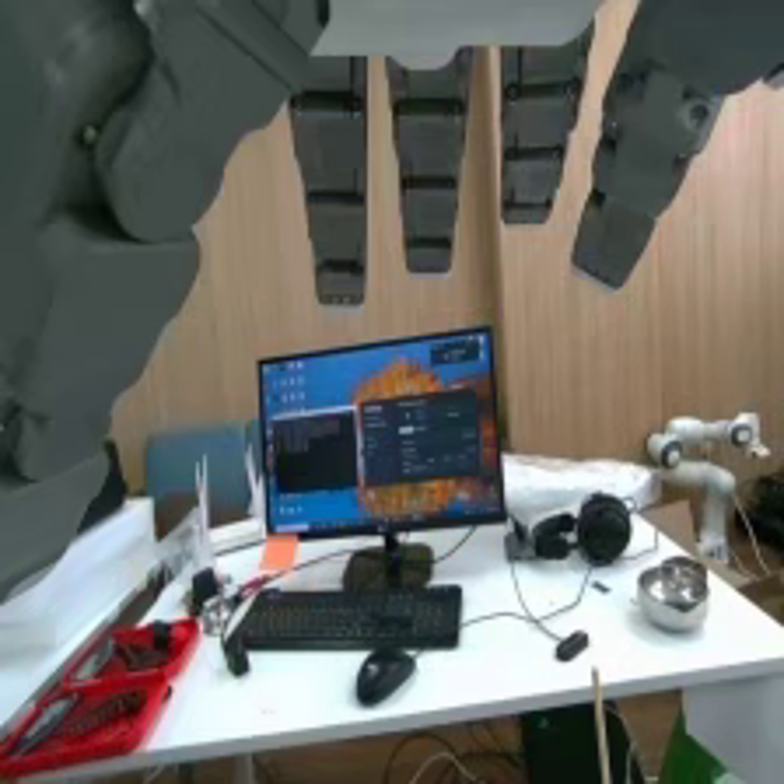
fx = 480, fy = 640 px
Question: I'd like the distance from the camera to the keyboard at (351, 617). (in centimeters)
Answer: 93.0 cm.

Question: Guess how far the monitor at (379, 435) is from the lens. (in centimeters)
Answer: 108.8 cm.

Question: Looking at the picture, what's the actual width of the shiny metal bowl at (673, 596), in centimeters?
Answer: 11.4 cm.

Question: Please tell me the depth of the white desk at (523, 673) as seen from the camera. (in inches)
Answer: 29.8 in.

